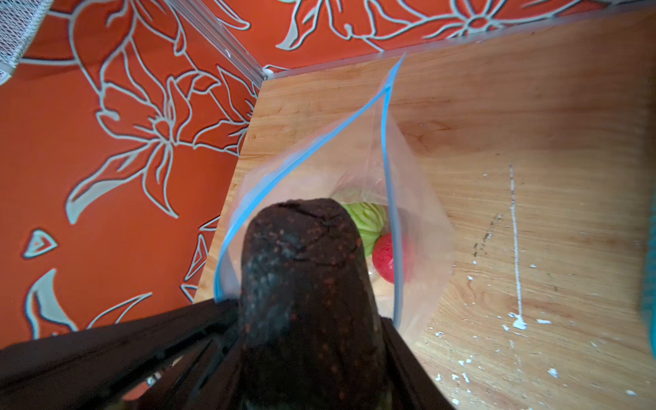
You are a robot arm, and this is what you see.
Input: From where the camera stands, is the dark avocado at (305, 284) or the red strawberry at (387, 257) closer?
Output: dark avocado
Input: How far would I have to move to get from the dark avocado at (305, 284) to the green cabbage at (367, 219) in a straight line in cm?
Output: 26.4
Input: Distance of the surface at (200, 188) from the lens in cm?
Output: 57.1
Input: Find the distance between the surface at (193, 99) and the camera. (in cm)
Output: 53.2
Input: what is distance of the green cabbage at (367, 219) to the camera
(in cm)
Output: 31.6
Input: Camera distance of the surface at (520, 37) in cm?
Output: 32.7
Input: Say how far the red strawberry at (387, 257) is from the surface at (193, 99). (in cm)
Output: 53.0
